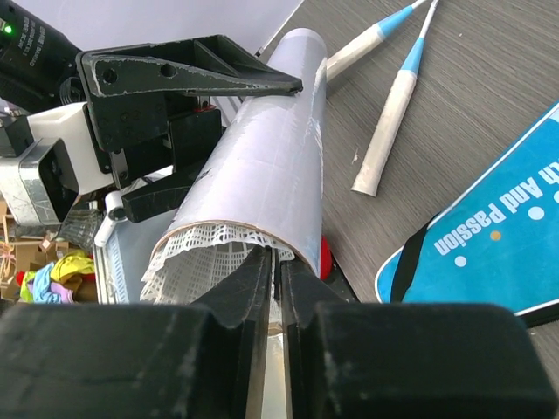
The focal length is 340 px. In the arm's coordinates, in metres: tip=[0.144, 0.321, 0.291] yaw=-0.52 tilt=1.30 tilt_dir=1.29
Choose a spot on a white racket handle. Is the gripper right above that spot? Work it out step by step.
White racket handle: at (368, 179)
Where the gripper would land: (274, 250)
Error right in the image: about -0.064 m, ignoring height (the point only appears right of the landing spot because of the viewpoint)
Error up in the image: about 0.138 m
Image right, in the arm's axes = (cos(yaw), sin(yaw)) = (cos(-0.52), sin(-0.52)) = (0.868, -0.497)
Image up, in the arm's axes = (-sin(yaw), cos(yaw)) = (0.497, 0.868)
Move = error right * image right + error up * image up = -0.064 * (0.868, -0.497) + 0.138 * (0.497, 0.868) = (0.013, 0.152) m
Target = tip + move = (0.144, 0.321) + (0.013, 0.152) = (0.157, 0.473) m
Distance to move = sqrt(0.013^2 + 0.152^2) = 0.153 m
Lined up (within 0.02 m)? 0.153 >= 0.02, so no
